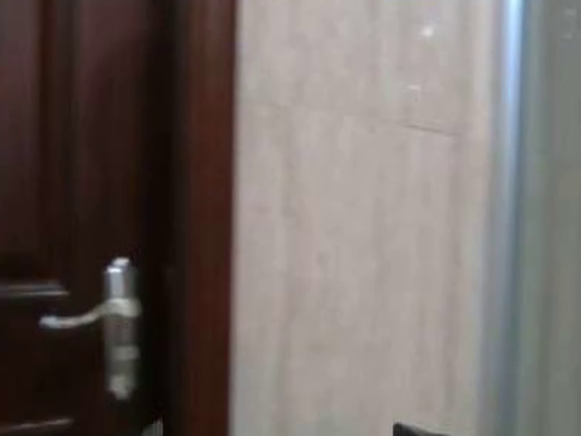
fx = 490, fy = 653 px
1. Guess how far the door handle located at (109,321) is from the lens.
I'd estimate 24.7 inches.
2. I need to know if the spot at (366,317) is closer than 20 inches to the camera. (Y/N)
N.
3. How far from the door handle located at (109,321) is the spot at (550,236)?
They're about 28.5 inches apart.
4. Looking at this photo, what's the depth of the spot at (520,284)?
Its depth is about 31.1 inches.
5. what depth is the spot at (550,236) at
Depth: 33.9 inches.
